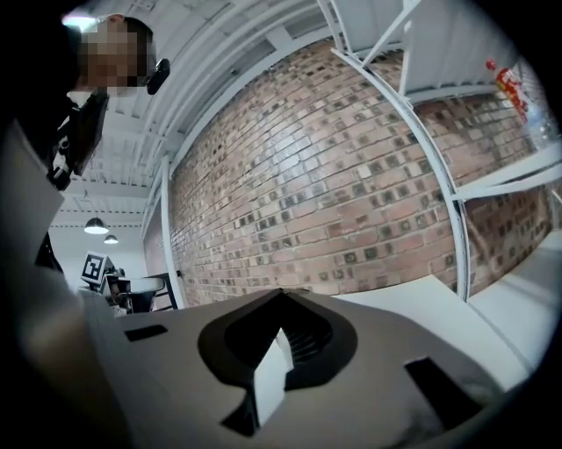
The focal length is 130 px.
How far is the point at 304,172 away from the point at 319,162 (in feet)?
0.263

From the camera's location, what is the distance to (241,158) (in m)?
0.799

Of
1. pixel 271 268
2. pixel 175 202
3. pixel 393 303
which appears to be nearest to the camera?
pixel 393 303

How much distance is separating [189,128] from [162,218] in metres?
1.477

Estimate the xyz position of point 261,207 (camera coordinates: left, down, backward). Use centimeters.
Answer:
(11.1, -8.3, -70.8)

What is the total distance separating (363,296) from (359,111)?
0.779 metres

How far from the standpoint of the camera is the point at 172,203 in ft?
5.184

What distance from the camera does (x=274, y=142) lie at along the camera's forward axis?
0.666 metres

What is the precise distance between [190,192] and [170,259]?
0.814 metres

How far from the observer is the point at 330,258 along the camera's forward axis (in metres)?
0.522

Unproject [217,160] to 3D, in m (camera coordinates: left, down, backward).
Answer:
(0.519, -0.506, -0.946)

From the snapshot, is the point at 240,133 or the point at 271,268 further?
the point at 240,133

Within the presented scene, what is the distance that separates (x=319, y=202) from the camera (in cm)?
54.9

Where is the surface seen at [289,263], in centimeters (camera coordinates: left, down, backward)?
(-3.7, 19.9, -62.0)

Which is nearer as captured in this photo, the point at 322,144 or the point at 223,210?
the point at 322,144

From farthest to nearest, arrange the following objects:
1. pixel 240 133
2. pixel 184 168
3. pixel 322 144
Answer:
pixel 184 168, pixel 240 133, pixel 322 144

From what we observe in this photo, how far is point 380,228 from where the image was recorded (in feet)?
1.397

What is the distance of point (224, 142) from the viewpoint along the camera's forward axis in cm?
90.7

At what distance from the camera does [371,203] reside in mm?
444

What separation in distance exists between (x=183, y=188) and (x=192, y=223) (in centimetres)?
54.3

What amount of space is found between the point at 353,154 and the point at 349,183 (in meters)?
0.127

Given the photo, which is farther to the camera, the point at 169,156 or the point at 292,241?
the point at 169,156

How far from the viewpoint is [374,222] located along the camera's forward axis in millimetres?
438
